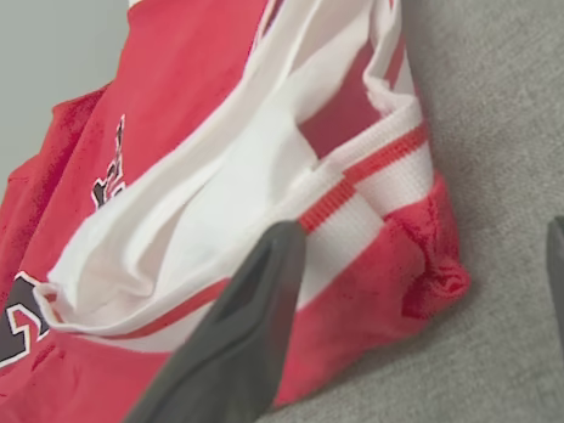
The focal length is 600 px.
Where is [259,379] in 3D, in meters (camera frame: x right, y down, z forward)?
(-0.002, 0.022, 0.085)

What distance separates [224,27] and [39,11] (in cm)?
65.3

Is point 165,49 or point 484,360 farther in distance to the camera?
point 165,49

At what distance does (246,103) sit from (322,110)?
2.3cm

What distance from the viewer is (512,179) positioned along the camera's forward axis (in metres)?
0.11

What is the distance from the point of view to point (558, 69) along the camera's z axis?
103mm

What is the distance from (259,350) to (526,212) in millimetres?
52

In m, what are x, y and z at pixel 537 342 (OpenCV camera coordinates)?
(0.041, 0.022, 0.093)

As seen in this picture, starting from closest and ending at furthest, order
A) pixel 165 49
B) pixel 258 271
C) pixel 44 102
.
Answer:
pixel 258 271, pixel 165 49, pixel 44 102

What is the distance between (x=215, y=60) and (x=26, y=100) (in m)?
0.78

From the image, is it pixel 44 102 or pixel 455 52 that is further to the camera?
pixel 44 102

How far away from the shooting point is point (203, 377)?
0.08m

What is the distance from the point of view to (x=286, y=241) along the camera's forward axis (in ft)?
0.32

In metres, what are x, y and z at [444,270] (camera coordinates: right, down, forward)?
(0.030, 0.011, 0.108)

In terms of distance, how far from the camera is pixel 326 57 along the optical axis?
134 mm

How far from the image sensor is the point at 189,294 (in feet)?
0.48

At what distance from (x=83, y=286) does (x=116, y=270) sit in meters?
0.01

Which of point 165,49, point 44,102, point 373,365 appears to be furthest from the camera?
point 44,102

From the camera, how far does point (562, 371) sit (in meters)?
0.09

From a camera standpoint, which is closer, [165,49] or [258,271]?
[258,271]

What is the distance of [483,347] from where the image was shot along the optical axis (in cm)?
10.2

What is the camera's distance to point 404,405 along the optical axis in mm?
114

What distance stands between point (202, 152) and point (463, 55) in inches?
2.76
